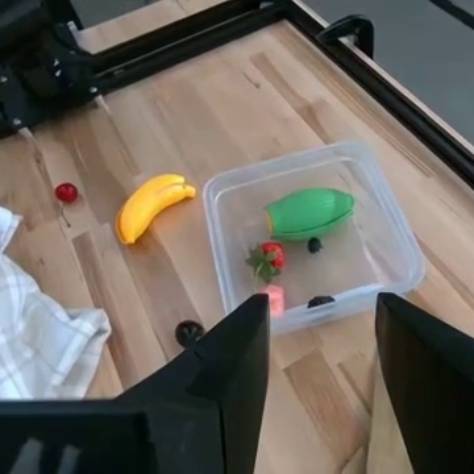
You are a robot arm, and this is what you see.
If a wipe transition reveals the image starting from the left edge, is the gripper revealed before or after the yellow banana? After.
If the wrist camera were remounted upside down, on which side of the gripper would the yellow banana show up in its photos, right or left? Right.
